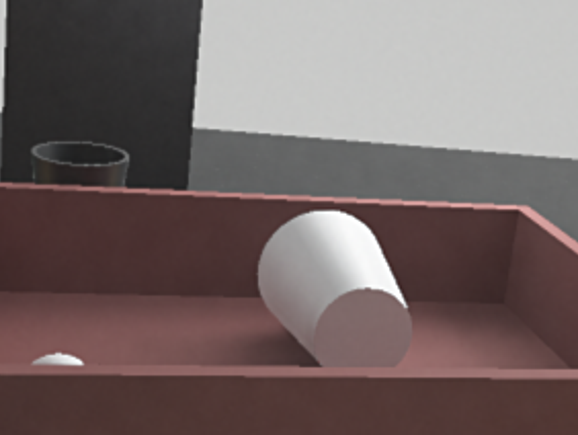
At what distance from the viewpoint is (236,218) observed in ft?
2.65

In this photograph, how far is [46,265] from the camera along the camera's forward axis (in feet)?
2.59

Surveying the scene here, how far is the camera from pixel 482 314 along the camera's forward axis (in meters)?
0.84

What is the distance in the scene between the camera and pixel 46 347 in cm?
70.7

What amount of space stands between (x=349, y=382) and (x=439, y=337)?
0.27m

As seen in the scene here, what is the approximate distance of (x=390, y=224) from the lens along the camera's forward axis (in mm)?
831

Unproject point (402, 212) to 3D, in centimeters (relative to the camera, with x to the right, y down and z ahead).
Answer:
(8.0, -0.3, 83.0)

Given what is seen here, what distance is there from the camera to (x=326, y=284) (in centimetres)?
67.2

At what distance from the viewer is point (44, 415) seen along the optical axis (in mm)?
507

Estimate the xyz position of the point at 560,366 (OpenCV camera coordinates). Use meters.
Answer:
(0.175, 0.096, 0.762)

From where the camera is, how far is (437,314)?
0.83 metres

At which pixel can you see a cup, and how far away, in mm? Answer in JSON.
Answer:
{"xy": [335, 292], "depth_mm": 662}
